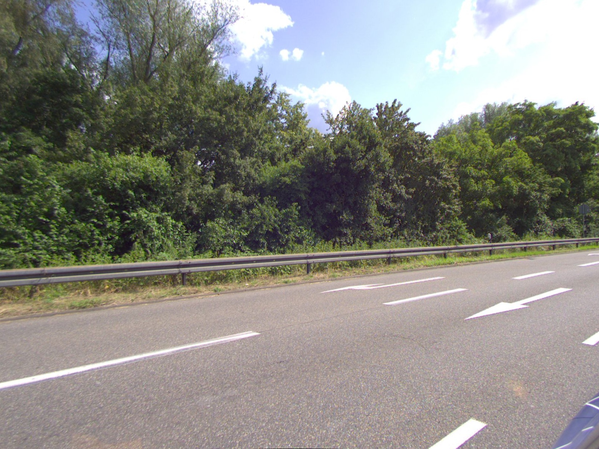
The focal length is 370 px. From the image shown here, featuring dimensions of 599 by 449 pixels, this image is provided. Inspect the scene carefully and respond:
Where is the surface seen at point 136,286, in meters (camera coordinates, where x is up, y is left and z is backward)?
(-1.44, 3.92, -8.95)

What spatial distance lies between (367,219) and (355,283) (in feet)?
25.4

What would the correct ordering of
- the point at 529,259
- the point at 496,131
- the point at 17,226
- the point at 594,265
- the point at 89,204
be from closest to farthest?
1. the point at 17,226
2. the point at 89,204
3. the point at 594,265
4. the point at 529,259
5. the point at 496,131

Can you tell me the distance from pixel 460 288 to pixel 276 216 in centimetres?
800

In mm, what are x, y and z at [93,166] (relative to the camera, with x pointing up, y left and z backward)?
(1692, 6188, -11159)

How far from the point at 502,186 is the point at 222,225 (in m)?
22.4

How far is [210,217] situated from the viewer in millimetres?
14229

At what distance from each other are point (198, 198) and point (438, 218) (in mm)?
14633

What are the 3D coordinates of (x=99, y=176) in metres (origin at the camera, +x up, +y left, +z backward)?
(1.43, 6.16, -11.39)

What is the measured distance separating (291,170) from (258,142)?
487cm

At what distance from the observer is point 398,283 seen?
10207 mm

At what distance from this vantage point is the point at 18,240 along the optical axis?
32.5 ft

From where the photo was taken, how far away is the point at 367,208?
1775cm

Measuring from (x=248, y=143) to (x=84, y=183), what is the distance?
8210mm

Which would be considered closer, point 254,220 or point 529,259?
point 254,220

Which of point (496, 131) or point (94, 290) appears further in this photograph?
point (496, 131)

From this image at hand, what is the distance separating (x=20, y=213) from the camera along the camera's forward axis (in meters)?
10.3

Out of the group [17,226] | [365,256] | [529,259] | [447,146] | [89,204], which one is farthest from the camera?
[447,146]

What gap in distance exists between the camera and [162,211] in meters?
13.2

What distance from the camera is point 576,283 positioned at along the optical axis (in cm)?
974

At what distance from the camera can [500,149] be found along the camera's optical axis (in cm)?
3018

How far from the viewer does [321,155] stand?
15.8 metres

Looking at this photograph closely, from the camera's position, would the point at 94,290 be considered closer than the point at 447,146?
Yes
